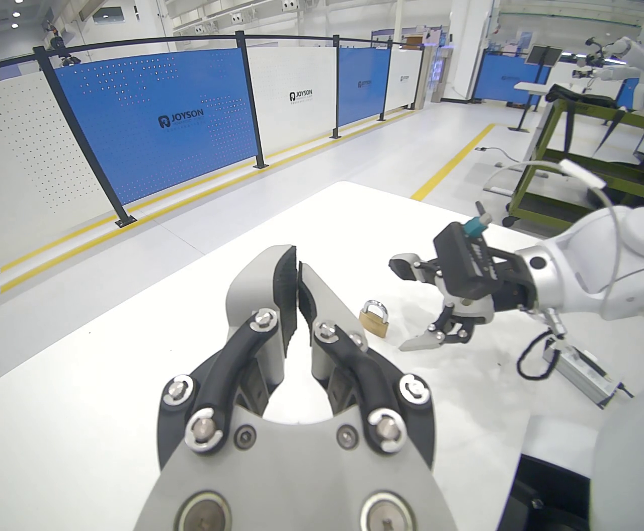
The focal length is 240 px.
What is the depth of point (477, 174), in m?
2.387
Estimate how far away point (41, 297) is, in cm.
127.4
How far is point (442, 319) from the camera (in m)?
0.284
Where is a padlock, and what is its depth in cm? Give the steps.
Location: (374, 317)
Edges: (360, 310), (388, 324)
Size in the image = sqrt((388 - 360)^2 + (324 - 310)^2) = 31 px
Physical size ≈ 4.4 cm
Depth = focal length * physical size / size in the image = 240 * 4.4 / 31 = 34.1 cm
